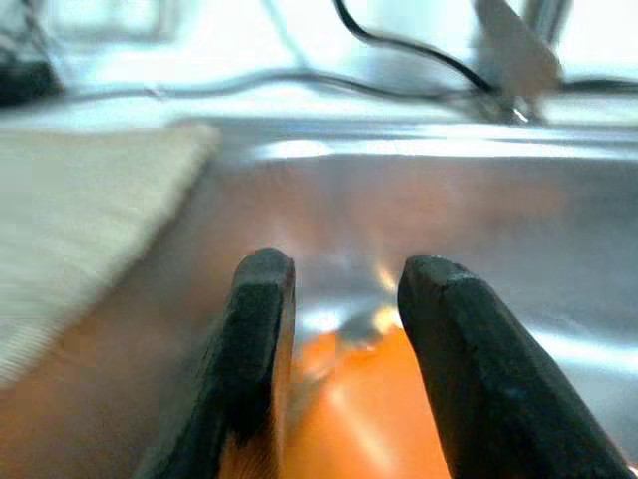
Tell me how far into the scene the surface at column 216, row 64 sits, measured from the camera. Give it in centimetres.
31.5 cm

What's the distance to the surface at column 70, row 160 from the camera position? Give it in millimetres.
197 mm

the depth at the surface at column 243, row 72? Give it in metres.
0.311 m

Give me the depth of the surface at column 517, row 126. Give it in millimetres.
233 mm

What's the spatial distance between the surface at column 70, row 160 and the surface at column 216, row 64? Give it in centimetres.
16.0 cm

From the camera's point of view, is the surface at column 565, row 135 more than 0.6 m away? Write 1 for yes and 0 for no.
0

